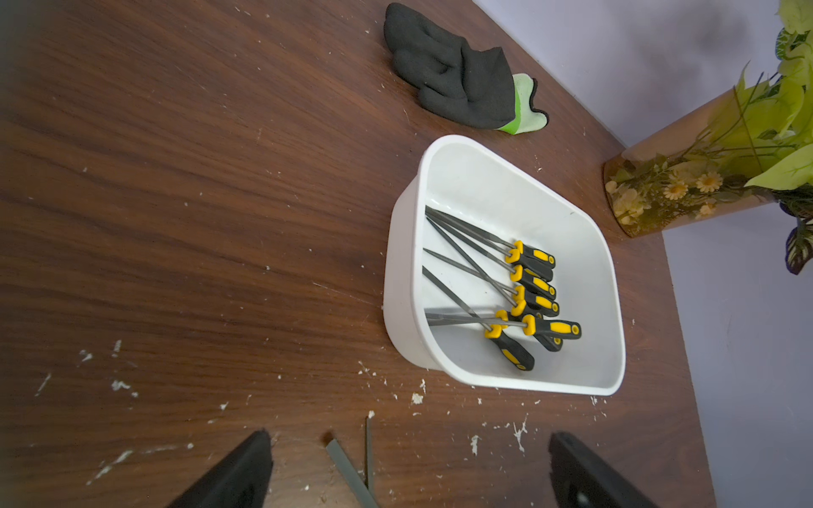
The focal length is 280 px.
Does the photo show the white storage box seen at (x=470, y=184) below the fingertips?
No.
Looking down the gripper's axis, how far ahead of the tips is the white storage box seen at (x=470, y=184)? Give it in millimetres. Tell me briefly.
191 millimetres forward.
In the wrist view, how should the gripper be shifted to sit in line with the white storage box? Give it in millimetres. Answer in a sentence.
I'd say 55 millimetres right and 42 millimetres up.
